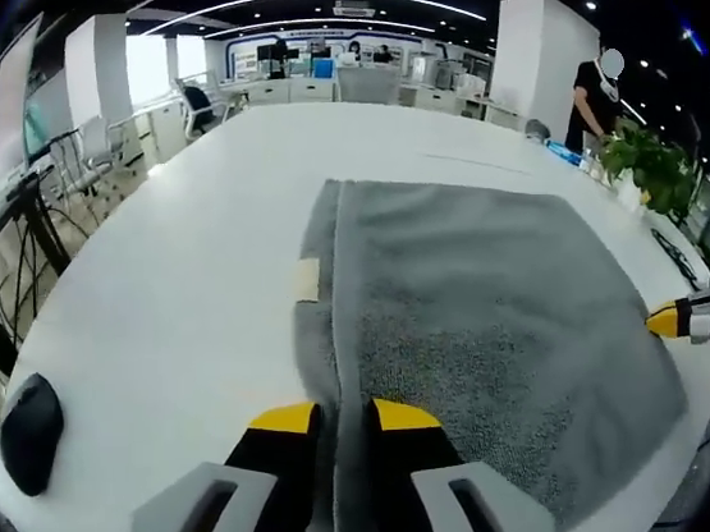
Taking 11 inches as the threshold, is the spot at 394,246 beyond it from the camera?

No.

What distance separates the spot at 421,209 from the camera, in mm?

Maybe 252 millimetres.

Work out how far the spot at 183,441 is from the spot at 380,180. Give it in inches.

Looks like 12.8 inches.

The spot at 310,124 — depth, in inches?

About 22.3 inches.

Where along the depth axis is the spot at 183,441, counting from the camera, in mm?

I'd estimate 97 millimetres.

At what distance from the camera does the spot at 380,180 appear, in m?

0.329 metres or so.

